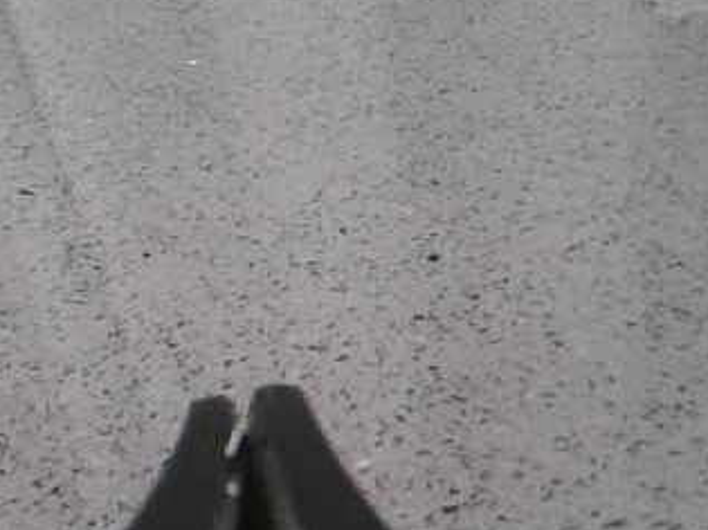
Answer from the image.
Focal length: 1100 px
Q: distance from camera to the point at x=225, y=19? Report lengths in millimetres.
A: Roughly 430 mm.
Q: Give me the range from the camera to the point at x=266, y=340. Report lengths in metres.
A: I'd say 0.256 m.
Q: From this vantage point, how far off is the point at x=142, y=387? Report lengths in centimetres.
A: 24.4 cm.
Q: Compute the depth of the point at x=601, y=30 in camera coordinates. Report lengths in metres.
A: Approximately 0.387 m.
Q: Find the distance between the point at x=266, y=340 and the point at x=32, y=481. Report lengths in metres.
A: Somewhere around 0.062 m.
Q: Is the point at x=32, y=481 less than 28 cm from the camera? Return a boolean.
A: true
